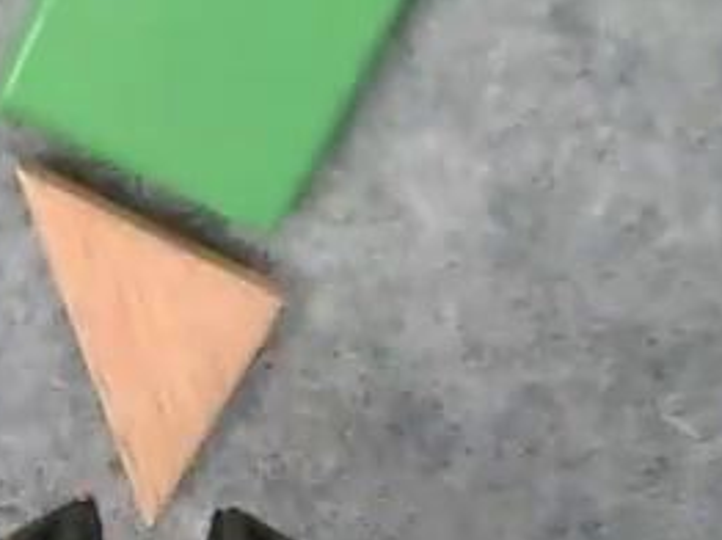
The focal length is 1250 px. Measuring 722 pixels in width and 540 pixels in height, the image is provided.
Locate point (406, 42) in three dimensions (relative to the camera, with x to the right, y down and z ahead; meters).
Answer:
(0.005, -0.026, 0.147)

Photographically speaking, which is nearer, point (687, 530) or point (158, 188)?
point (158, 188)

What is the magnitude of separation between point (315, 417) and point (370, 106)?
0.040 m

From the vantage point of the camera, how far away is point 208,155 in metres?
0.140

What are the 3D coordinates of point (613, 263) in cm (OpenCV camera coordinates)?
(3.1, -0.1, 16.3)

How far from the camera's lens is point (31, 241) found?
145mm

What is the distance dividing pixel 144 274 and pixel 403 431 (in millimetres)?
42

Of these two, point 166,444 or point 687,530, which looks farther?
point 687,530

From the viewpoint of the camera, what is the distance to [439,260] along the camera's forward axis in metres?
0.157

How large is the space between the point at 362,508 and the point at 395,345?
24 millimetres

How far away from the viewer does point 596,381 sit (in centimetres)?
16.8

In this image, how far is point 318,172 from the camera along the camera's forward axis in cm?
15.0

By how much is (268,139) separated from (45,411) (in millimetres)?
45

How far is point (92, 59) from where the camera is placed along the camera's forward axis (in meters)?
0.134

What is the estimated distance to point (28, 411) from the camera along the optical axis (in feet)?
0.499

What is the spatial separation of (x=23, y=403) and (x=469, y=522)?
6.2 cm

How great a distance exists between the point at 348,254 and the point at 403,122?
0.017 meters

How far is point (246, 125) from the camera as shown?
13.9 centimetres

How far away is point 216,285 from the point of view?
14.6cm

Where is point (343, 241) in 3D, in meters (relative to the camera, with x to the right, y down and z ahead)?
(-0.002, -0.004, 0.154)
